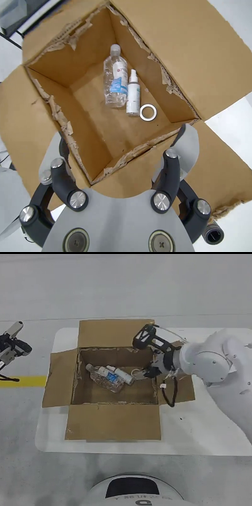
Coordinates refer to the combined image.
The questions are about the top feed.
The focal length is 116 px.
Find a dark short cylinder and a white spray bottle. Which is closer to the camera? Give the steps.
Dark short cylinder: pixel (212, 233), depth ~ 26.5 cm
White spray bottle: pixel (133, 95), depth ~ 32.5 cm
Depths: 26.5 < 32.5
Answer: dark short cylinder
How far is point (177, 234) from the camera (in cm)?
5.1
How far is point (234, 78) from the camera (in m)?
0.162
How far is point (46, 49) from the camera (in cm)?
24.4
